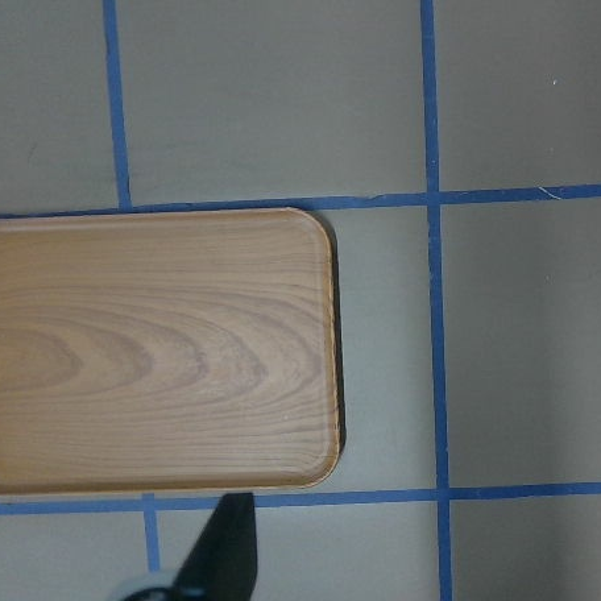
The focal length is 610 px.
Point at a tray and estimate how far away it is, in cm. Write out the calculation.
Location: (150, 351)
Edges: (144, 213), (153, 489)
Size in pixels = sqrt((153 - 144)^2 + (489 - 213)^2) = 276 px
Real size: about 22.5 cm
Distance from the camera = focal length * real size / size in pixels = 610 * 22.5 / 276 = 49.7 cm
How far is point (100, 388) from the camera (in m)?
0.496
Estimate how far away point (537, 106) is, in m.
0.473
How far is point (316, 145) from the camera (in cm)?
47.8
